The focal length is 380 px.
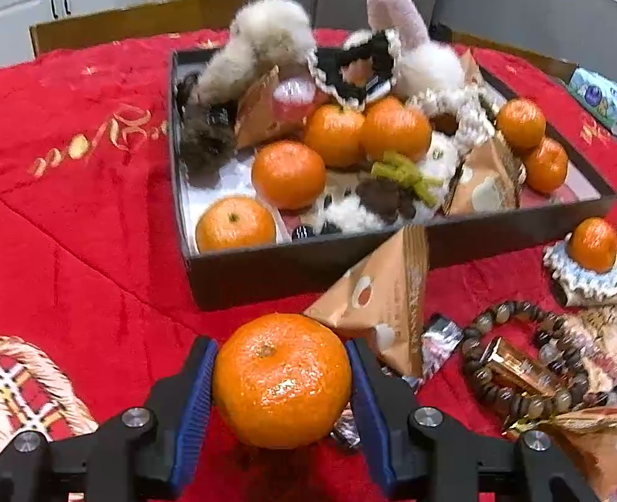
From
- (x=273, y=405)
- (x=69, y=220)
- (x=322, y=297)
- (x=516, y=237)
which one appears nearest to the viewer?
(x=273, y=405)

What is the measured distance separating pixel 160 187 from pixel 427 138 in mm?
153

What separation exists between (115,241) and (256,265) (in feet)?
0.28

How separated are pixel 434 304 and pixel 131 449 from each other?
6.13 inches

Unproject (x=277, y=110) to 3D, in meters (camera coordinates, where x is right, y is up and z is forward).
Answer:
(-0.017, 0.080, 0.204)

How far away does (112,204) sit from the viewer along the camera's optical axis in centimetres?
19.3

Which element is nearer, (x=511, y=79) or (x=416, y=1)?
(x=511, y=79)

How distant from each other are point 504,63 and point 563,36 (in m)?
0.57

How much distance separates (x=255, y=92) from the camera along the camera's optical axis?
0.678 feet

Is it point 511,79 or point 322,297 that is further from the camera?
point 511,79

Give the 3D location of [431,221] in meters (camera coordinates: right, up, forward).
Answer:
(0.055, 0.013, 0.163)

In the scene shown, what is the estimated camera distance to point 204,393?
9.6cm

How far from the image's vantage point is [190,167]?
0.20 m

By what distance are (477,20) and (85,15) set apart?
117.0cm

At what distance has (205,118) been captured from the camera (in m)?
0.20

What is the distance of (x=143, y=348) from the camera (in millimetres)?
145

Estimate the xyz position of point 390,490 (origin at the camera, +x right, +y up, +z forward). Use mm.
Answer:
(18, -49, 66)

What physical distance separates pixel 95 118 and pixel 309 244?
0.710ft

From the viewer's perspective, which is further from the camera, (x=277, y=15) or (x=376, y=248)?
(x=277, y=15)

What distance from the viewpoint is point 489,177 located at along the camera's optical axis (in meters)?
0.20

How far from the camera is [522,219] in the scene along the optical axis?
0.614 feet

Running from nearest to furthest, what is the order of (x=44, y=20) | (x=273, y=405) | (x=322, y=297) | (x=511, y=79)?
(x=273, y=405) < (x=322, y=297) < (x=511, y=79) < (x=44, y=20)

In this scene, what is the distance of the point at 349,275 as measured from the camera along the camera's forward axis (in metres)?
0.16
